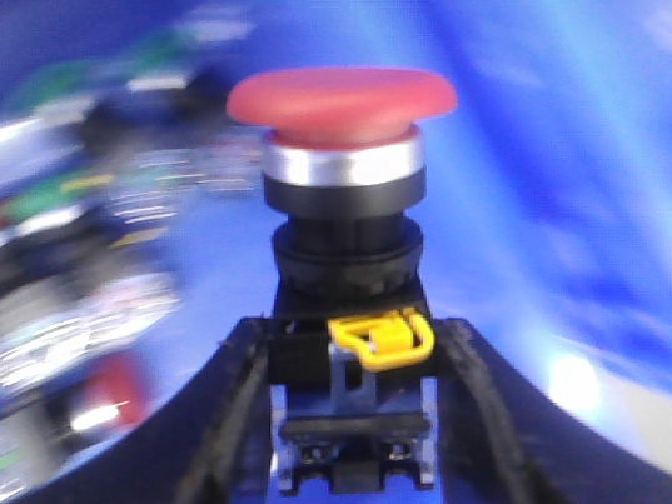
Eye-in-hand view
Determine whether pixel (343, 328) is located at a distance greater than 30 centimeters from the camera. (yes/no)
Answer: No.
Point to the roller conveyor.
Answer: Roller conveyor not visible.
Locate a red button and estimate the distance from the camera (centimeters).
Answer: (342, 96), 9.6 centimeters
